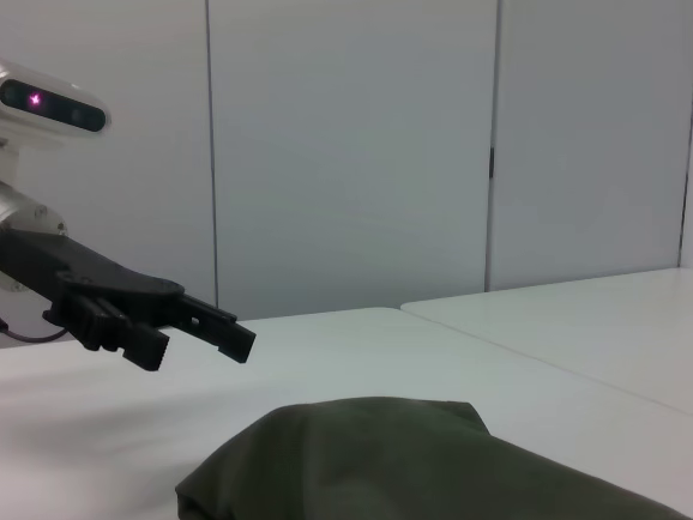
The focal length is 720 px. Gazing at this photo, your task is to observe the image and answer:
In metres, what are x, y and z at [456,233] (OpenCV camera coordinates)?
(0.160, -0.039, 1.061)

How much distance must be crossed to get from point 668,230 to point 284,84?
2.274 feet

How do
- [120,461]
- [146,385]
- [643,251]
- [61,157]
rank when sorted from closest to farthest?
[120,461] → [146,385] → [61,157] → [643,251]

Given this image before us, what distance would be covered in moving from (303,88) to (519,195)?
35.3 centimetres

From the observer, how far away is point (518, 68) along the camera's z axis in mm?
1034

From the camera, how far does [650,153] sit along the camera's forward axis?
1.174 m

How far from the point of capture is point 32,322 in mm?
1026

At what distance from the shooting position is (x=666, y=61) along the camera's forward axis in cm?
115.0

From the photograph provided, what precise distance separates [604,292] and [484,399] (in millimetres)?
527

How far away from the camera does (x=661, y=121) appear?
1.172 metres

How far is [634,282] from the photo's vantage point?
44.66 inches

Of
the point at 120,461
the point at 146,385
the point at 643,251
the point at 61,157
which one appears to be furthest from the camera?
the point at 643,251

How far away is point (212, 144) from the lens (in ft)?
3.312

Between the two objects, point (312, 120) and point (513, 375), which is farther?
point (312, 120)

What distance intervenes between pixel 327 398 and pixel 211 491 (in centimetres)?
23.2

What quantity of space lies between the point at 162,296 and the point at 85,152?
598 millimetres

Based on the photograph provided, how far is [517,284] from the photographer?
1104mm

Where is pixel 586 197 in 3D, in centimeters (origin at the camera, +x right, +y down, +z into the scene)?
(37.3, -9.8, 113.1)

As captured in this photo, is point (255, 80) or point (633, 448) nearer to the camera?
point (633, 448)

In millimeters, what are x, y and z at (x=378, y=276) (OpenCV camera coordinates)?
(46, 24, 1059)

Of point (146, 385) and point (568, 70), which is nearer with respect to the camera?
point (146, 385)

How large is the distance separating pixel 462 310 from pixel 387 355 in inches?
9.09

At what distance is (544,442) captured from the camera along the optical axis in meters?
0.527
